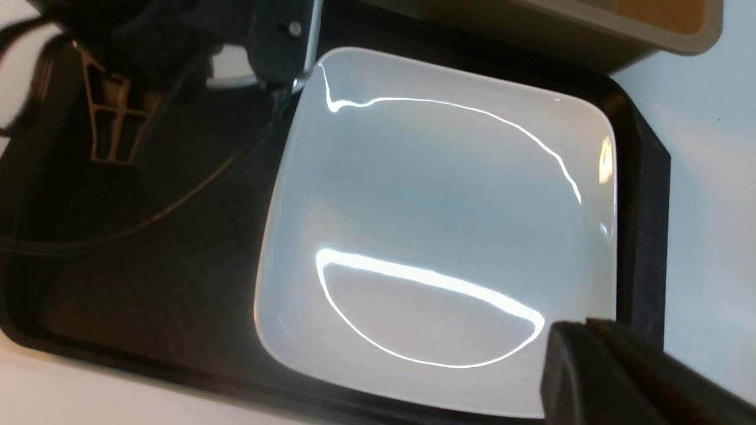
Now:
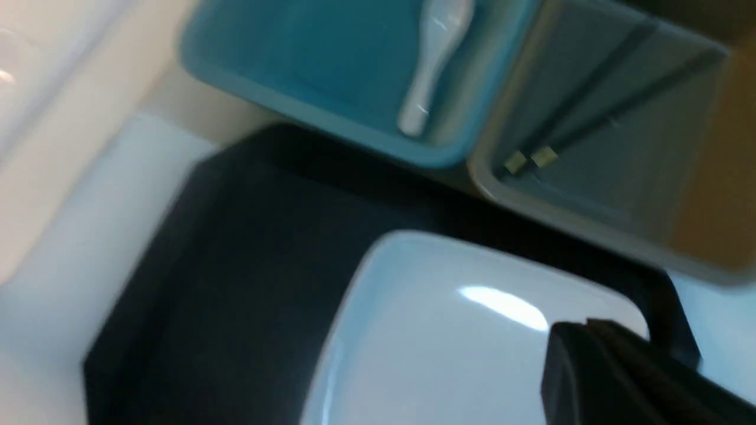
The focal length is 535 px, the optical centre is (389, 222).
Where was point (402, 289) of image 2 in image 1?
[357, 125]
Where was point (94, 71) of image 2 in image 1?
out of view
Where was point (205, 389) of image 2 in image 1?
[137, 247]
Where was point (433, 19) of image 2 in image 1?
out of view
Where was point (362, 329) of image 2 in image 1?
[318, 168]
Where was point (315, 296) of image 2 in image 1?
[260, 139]
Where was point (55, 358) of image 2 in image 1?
out of view
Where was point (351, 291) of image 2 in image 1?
[301, 128]
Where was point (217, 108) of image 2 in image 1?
out of view
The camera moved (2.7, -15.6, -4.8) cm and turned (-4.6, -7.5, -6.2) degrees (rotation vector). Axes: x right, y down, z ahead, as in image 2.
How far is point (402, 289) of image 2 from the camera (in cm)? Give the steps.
Same point in image 1: (357, 125)
Lens distortion: small
With the camera's turn undone = (357, 125) rotated by (4.6, 7.5, 6.2) degrees = (440, 81)
Parallax in y = 81 − 289 = -208 px
Pixels from centre = 81 − 222 = -141 px
Depth = (focal length × move down − pixels from centre × move ahead) ÷ parallax = (535 × (-15.6) − (-141) × (-4.8)) ÷ (-208) = (-8346 − 676.8) ÷ (-208) = -9022.8 ÷ (-208) = 43.4 cm
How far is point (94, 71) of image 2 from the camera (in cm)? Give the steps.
Same point in image 1: out of view, so can't triangulate
Estimated depth ≈ 47.0 cm
